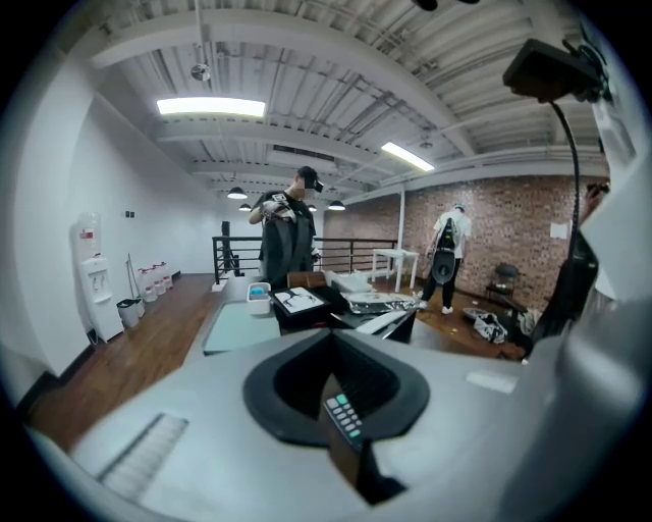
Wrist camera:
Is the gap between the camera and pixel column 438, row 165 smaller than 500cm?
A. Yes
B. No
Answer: A
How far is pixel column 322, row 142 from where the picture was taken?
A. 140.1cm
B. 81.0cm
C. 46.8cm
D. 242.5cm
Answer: D
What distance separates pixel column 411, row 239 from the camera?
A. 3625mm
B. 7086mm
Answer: A
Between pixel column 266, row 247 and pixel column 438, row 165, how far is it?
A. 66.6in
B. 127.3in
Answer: B
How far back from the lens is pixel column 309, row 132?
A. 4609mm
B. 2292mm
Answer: B
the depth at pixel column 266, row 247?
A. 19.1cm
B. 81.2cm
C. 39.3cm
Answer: B
